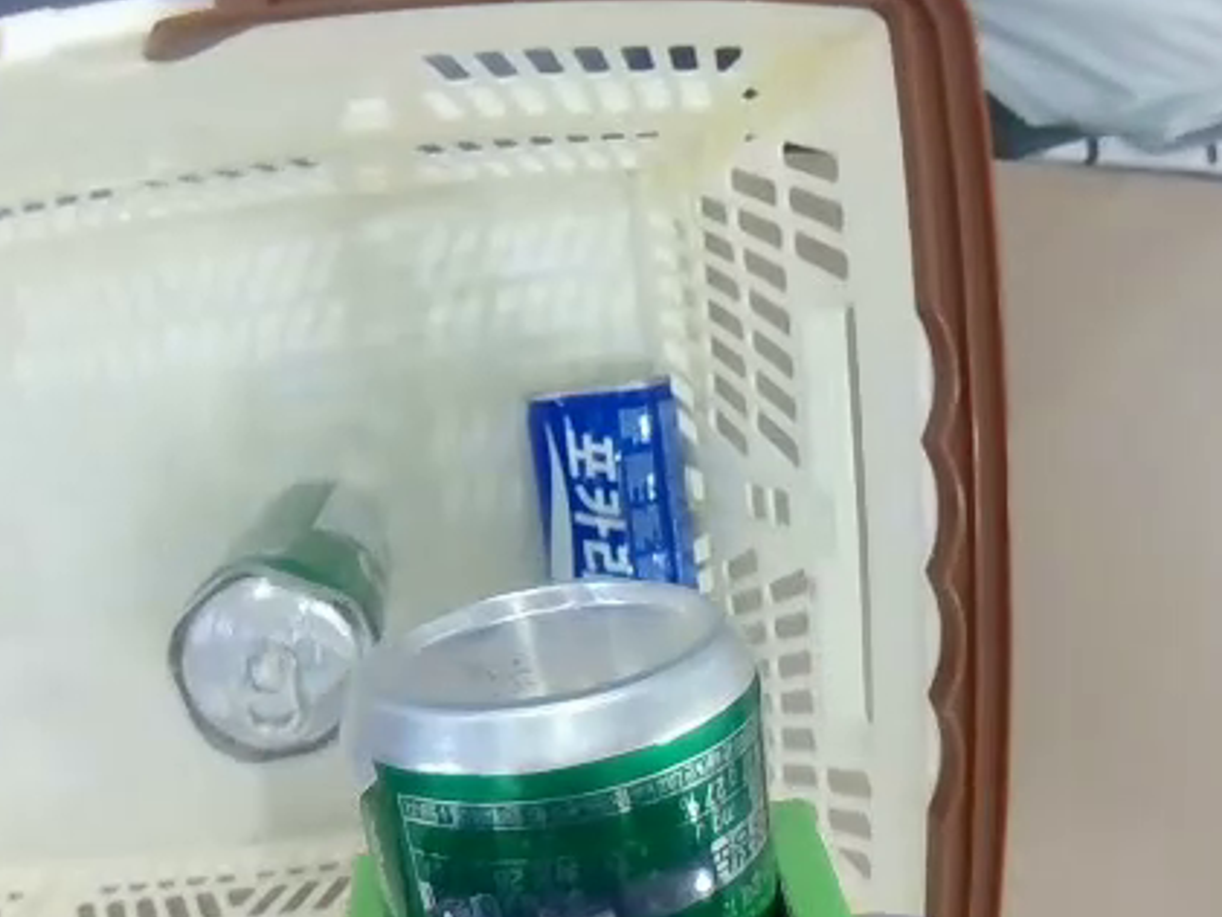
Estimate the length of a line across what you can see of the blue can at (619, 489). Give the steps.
True span ≈ 4.8 cm
Edges: (541, 499), (685, 481)
Span in pixels = √((685 - 541)² + (499 - 481)²) = 145 px
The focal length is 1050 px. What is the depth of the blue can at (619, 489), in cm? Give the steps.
Distance from the camera = focal length · true span / span in pixels = 1050 · 4.8 / 145 = 34.8 cm
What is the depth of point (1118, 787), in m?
0.462
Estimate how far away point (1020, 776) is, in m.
0.451
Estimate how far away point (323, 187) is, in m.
0.341
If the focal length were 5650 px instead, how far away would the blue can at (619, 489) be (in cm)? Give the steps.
Distance from the camera = focal length · true span / span in pixels = 5650 · 4.8 / 145 = 187.0 cm
